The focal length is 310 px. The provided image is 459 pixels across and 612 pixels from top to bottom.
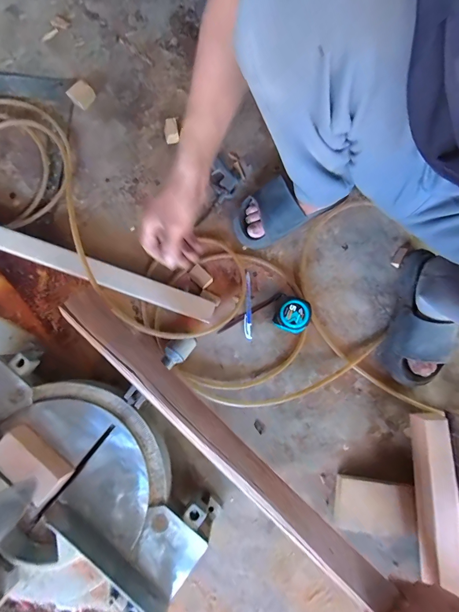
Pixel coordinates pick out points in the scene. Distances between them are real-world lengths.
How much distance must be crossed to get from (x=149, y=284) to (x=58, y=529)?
381 mm

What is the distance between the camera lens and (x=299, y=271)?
23.44 inches

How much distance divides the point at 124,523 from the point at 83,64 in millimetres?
902

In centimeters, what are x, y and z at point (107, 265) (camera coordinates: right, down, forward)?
(-22.4, -7.4, 56.2)

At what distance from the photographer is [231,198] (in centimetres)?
62.2

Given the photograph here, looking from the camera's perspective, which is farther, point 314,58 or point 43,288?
point 43,288

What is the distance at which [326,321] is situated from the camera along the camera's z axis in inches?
22.94

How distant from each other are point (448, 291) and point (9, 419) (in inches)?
26.91

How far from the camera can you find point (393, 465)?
0.53 meters

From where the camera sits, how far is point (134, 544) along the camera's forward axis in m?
0.44

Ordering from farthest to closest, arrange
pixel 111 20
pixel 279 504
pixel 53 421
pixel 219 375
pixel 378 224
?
pixel 111 20
pixel 378 224
pixel 219 375
pixel 53 421
pixel 279 504

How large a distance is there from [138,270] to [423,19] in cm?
50.9

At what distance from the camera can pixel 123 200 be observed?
2.039 feet

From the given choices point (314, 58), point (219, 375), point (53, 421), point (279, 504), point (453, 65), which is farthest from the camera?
point (219, 375)

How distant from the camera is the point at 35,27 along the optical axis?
0.70 metres

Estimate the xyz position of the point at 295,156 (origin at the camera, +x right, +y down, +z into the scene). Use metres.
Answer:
(0.081, -0.184, 0.378)

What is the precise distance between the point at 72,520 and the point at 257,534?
0.976 ft

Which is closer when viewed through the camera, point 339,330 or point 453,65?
point 453,65

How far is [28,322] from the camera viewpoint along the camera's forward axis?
57.9 cm

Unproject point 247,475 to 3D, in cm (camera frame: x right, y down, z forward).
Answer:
(2.5, 23.4, 42.4)

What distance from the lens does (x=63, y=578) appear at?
1.430 ft

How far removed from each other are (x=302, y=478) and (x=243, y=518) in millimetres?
123

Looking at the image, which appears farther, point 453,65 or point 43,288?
point 43,288
